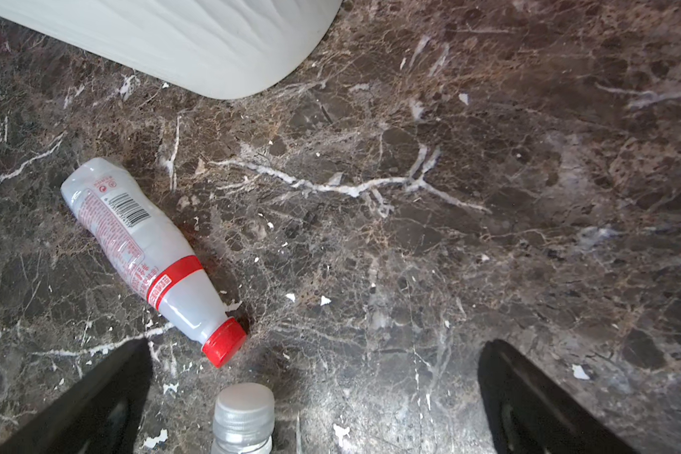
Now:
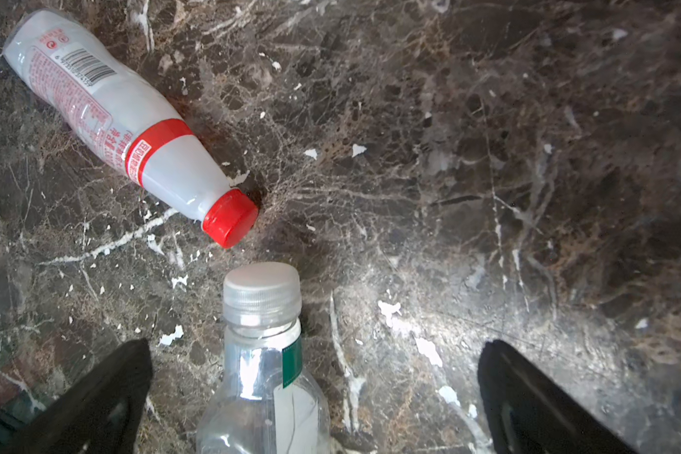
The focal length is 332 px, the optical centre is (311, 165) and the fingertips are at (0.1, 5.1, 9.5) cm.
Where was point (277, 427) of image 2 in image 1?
out of view
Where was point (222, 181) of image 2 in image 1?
[221, 310]
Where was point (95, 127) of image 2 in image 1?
[129, 260]
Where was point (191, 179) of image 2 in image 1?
[198, 309]
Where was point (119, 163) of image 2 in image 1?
[142, 289]
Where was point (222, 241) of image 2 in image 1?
[217, 362]
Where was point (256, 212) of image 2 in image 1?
[244, 338]
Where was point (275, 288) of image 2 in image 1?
[256, 412]
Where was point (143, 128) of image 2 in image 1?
[167, 265]
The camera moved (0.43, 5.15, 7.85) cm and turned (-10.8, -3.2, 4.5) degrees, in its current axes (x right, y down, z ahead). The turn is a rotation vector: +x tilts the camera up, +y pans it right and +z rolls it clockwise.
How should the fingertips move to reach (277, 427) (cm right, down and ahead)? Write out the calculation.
In image 1: out of view, so can't triangulate
Depth ~ 15.4 cm
Right of the camera ~ -1.6 cm
Down from the camera ~ 11.3 cm
From the fingertips = (right, down, depth) - fingertips = (-1.6, 11.3, 15.4) - (0.1, 5.1, 9.5) = (-1.7, 6.2, 5.9) cm
If I closed now, would that point be between the fingertips? no
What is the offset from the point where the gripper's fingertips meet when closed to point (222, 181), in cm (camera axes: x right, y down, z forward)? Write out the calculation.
In image 1: (221, 310)
Lens distortion: small, but non-square pixels can throw off triangulation
Depth ~ 19.8 cm
Right of the camera = (x - centre x) * depth / focal length = (222 - 311) * 19.8 / 332 = -5.3 cm
Down from the camera = (y - centre y) * depth / focal length = (181 - 165) * 19.8 / 332 = 1.0 cm
From the fingertips = (right, down, depth) - fingertips = (-5.3, 1.0, 19.8) - (0.1, 5.1, 9.5) = (-5.4, -4.1, 10.3) cm
If I closed now, would that point be between the fingertips? no
